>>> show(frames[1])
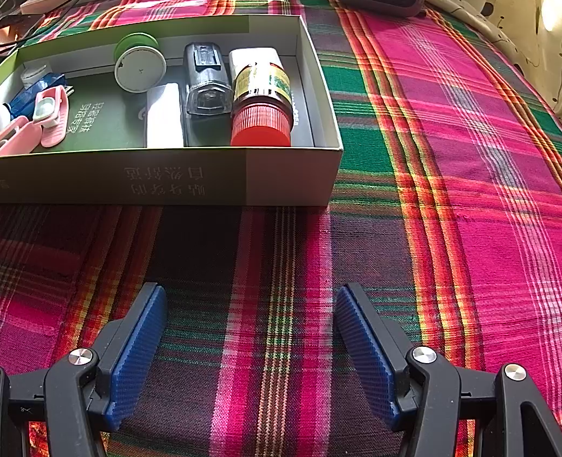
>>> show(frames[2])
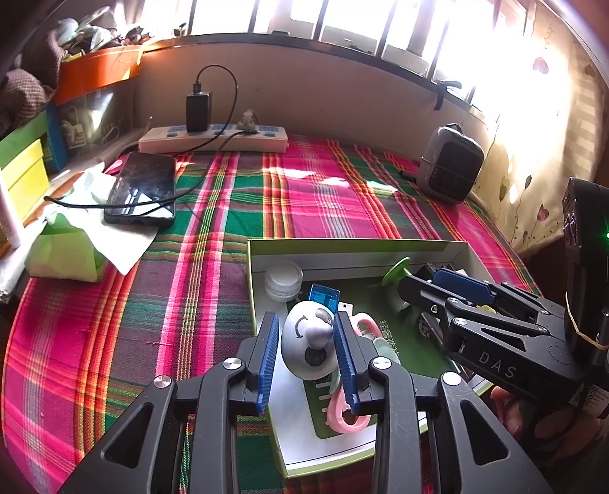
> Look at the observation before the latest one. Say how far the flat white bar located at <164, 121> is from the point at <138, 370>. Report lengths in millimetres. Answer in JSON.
{"result_mm": 127}
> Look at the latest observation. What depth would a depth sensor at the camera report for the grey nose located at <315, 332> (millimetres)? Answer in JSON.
{"result_mm": 105}
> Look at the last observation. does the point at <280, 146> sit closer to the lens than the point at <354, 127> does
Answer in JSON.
{"result": true}
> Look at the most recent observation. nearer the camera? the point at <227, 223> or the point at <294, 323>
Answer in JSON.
{"result": "point at <294, 323>"}
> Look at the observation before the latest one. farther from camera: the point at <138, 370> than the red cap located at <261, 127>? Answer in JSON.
{"result": false}
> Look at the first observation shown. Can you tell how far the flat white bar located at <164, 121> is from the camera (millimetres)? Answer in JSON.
{"result_mm": 161}
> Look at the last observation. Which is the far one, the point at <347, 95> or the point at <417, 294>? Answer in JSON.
{"result": "point at <347, 95>"}
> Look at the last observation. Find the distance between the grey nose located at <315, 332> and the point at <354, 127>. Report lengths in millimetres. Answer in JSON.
{"result_mm": 499}
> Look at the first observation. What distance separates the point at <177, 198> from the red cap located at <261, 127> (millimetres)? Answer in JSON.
{"result_mm": 48}
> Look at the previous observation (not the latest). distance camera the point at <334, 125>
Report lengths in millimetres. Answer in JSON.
{"result_mm": 132}
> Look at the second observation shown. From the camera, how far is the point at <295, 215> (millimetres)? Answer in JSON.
{"result_mm": 244}
